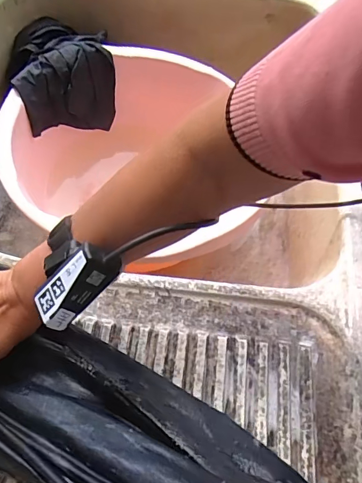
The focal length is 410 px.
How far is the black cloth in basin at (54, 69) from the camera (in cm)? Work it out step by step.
Endpoints: (39, 17), (39, 136)
True size ≈ 17.6 cm
Size in the image = 136 - 17 = 119 px
Depth = focal length × true size / size in the image = 410 × 17.6 / 119 = 60.6 cm
